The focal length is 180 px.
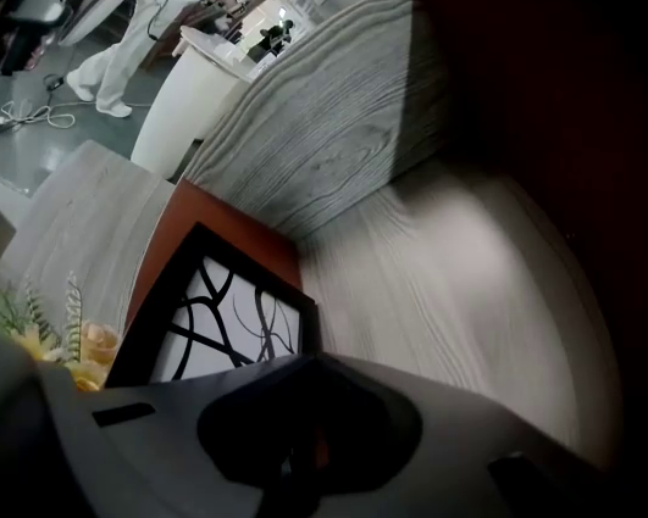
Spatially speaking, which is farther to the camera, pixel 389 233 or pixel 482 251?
pixel 389 233

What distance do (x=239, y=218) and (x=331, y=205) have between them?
0.279ft

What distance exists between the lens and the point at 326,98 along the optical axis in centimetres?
9.7

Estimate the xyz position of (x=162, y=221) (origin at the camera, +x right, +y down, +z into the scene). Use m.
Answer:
(-0.101, -0.025, 0.092)

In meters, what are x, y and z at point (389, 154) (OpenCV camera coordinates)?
(0.054, -0.086, 0.137)

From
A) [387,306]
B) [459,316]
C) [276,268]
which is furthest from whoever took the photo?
[276,268]

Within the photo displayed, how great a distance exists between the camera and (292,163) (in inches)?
5.16

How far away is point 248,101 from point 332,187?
0.092 metres

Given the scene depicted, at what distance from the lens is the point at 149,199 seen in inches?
14.35

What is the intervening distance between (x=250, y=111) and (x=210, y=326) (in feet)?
0.444

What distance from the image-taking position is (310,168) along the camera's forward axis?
0.138m

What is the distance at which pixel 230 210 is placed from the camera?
14.6 cm

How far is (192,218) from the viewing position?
0.112 meters

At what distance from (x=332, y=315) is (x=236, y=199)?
128 millimetres

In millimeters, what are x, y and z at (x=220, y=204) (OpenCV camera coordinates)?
(-87, -47, 139)

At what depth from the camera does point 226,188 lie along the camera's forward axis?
13.4cm

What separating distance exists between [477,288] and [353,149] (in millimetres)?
129

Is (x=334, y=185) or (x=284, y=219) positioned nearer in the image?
(x=334, y=185)

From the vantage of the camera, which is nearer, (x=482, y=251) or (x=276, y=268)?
(x=482, y=251)

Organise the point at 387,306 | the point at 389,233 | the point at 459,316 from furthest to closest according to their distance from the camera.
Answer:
the point at 389,233 > the point at 387,306 > the point at 459,316

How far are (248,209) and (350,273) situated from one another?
10.8cm

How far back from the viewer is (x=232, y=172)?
0.125 m

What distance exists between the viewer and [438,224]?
0.122 meters
